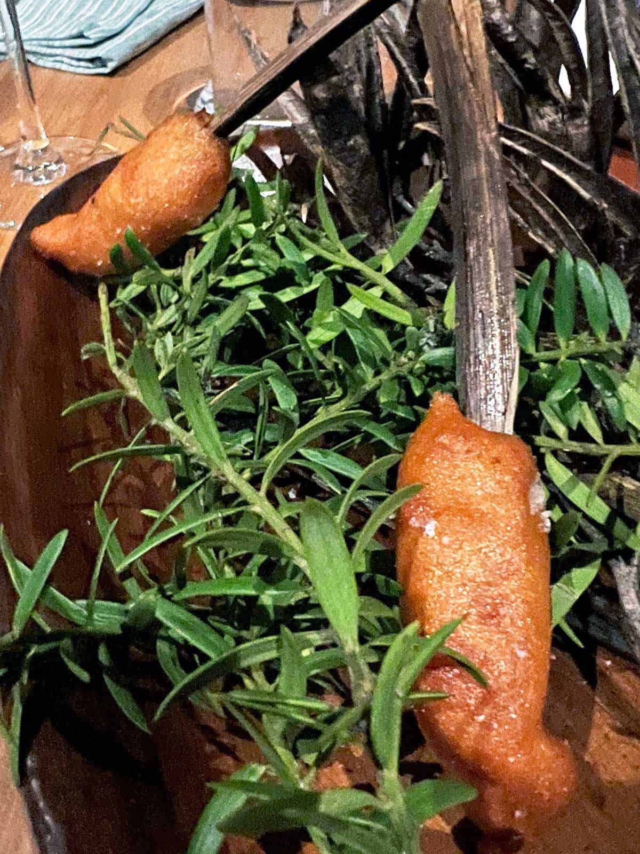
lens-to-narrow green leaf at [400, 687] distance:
0.207 m
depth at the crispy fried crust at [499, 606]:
0.237 m
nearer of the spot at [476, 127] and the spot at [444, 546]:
The spot at [444, 546]
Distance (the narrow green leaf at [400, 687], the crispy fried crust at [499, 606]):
0.040 m
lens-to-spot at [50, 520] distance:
0.299 m
